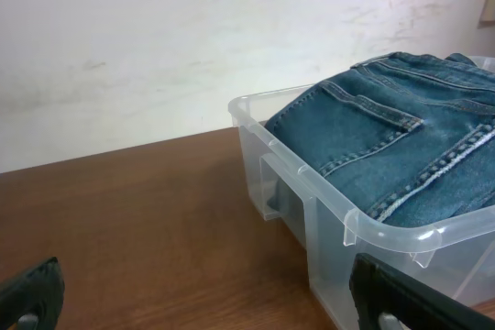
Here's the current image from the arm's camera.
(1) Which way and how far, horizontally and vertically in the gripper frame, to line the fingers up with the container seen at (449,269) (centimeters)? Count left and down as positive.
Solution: -15.9, 7.5
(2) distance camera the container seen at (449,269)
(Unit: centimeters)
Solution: 19.4
